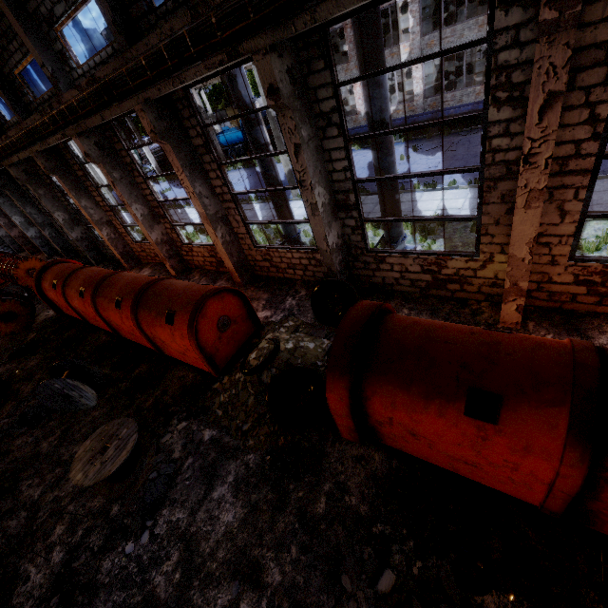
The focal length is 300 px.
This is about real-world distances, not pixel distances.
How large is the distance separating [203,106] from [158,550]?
68.1 metres

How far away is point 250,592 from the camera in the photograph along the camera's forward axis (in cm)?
483

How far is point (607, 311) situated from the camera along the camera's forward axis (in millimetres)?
6547

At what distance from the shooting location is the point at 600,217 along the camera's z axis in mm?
5570

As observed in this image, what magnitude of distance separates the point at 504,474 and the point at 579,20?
6497 mm

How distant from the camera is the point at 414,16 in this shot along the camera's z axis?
19172mm

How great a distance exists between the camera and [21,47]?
10.6m

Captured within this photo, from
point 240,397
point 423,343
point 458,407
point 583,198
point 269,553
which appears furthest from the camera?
point 240,397

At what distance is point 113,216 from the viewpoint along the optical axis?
15594mm

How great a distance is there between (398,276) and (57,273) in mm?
14720

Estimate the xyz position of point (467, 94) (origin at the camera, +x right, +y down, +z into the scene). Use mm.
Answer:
(11051, -14126, 20500)

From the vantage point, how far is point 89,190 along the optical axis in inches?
593

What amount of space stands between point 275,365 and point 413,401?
3826 millimetres

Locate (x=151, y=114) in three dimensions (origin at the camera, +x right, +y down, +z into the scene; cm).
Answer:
(-419, -521, 836)

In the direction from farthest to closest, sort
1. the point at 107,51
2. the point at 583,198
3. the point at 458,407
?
the point at 107,51 > the point at 583,198 > the point at 458,407

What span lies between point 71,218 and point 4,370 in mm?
9748

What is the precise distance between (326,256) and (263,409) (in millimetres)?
4406

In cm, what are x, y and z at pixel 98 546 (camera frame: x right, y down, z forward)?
(-410, 483, 605)

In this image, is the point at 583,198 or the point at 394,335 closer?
the point at 394,335

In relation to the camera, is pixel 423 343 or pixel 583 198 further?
pixel 583 198

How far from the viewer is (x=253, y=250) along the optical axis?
37.8 feet

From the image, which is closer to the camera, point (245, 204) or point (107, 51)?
point (107, 51)

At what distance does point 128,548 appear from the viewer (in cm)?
584
